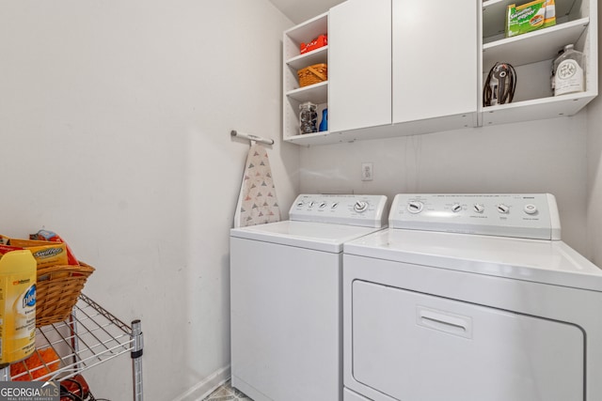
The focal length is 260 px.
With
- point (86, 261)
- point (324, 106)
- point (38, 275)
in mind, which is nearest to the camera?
point (38, 275)

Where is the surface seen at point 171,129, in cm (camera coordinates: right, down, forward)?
(-64, -35, 130)

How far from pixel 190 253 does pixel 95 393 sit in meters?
0.65

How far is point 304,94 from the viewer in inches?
75.3

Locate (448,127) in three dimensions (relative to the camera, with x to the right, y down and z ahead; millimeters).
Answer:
(846, -422, 1515)

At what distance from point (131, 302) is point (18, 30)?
1068mm

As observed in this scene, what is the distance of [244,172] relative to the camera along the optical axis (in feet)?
5.49

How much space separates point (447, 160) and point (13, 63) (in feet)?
6.50

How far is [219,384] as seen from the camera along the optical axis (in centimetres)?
152

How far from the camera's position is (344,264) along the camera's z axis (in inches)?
42.1

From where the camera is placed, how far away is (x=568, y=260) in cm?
82

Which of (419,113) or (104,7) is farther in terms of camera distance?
(419,113)

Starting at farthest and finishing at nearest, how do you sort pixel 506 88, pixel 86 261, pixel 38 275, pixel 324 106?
pixel 324 106 → pixel 506 88 → pixel 86 261 → pixel 38 275

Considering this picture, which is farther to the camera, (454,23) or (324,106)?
(324,106)

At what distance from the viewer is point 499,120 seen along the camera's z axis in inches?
54.4

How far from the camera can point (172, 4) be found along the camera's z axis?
1296 millimetres

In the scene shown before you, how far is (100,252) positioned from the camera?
106cm

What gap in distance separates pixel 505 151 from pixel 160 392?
2.16 m

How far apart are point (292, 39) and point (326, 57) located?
31cm

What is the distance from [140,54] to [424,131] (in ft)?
5.07

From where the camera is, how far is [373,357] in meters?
1.01

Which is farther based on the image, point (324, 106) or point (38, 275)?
point (324, 106)

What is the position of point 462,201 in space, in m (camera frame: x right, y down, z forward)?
(0.83, 0.00, 1.35)
